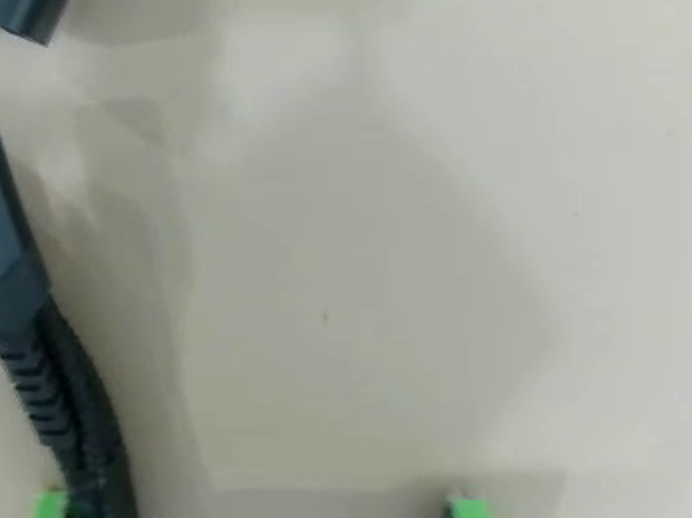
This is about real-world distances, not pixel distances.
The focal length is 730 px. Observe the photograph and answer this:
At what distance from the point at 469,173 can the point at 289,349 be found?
0.155 ft

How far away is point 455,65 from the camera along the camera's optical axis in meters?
0.128

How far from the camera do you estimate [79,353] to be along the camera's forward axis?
0.411 feet

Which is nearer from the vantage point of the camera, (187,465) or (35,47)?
(35,47)

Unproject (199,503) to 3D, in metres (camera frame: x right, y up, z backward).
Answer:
(-0.030, -0.050, -0.142)

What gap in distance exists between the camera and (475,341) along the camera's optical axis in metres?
0.142

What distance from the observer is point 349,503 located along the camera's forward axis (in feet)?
0.480

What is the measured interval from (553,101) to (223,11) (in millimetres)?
63

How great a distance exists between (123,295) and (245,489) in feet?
0.155

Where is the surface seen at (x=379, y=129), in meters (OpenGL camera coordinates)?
(0.006, 0.023, -0.129)

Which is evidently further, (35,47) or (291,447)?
(291,447)

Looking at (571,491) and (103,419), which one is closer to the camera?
(103,419)

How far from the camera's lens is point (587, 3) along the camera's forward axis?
0.129m

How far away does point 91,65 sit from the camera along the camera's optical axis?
0.119 meters

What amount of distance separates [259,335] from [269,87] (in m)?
0.046

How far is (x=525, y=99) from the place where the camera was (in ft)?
0.431

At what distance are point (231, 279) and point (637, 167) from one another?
8.3 centimetres

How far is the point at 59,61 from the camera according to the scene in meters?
0.118

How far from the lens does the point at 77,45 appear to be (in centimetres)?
11.8

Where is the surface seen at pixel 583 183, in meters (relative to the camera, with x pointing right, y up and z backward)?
(0.046, 0.015, -0.137)

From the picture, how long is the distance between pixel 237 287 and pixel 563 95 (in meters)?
0.071
